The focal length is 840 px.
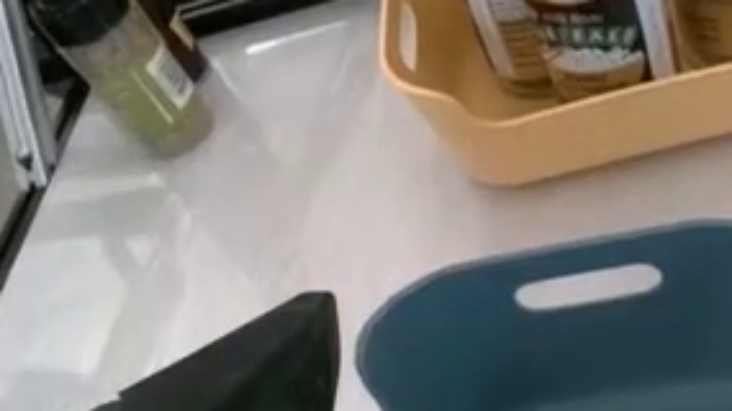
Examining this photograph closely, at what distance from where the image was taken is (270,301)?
410 mm

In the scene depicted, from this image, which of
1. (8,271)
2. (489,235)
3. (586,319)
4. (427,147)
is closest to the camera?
(586,319)

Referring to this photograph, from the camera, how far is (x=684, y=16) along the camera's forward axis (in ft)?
1.205

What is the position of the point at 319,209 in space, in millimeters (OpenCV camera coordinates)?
(-21, 2, 437)

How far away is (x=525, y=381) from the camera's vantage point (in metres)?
0.293

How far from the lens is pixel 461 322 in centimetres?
27.5

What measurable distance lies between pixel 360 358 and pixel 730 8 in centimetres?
22.2

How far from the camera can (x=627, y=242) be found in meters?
0.249

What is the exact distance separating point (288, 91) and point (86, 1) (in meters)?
0.119

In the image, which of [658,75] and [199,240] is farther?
[199,240]

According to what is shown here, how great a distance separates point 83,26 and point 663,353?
0.334m

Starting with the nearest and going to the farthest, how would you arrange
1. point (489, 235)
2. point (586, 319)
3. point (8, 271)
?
point (586, 319)
point (489, 235)
point (8, 271)

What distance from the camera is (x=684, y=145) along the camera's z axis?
36.4cm

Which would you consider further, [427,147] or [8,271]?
[8,271]

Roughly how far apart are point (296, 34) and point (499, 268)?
328 mm

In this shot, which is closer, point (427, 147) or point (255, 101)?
point (427, 147)

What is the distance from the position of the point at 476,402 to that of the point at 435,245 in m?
0.109

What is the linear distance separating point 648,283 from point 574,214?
91 millimetres

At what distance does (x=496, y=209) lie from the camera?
38.8cm

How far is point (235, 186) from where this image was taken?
0.477 meters

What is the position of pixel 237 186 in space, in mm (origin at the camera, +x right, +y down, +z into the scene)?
(-67, -11, 476)

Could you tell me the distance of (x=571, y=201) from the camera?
372 millimetres

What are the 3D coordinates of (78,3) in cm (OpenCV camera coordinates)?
(-14.2, -10.2, 45.2)
